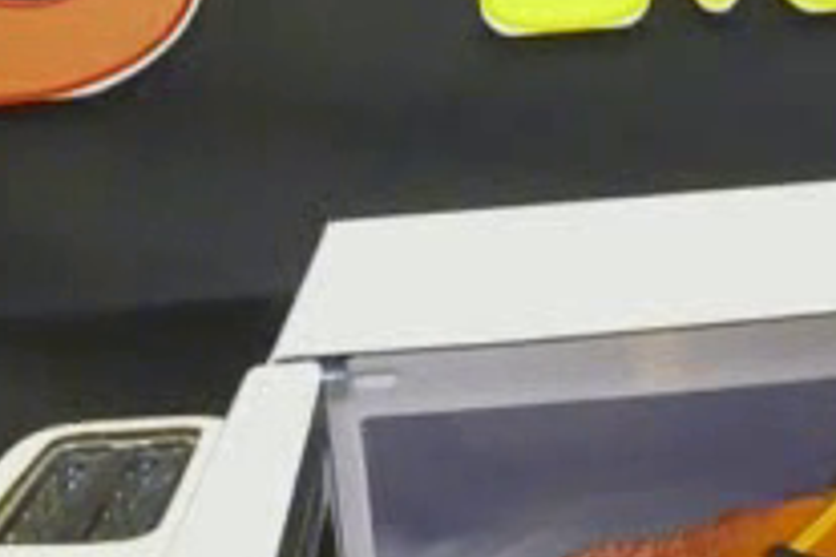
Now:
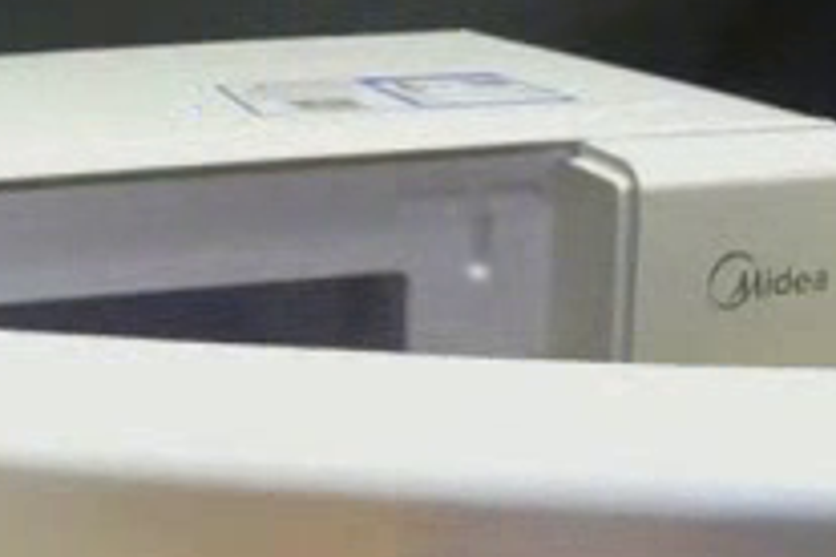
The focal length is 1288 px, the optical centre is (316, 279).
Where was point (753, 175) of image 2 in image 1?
out of view
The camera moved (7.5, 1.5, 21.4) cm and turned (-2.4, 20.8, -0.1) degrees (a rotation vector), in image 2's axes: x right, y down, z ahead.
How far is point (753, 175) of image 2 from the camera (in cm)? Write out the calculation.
In image 1: out of view, so can't triangulate
Depth: about 25.5 cm
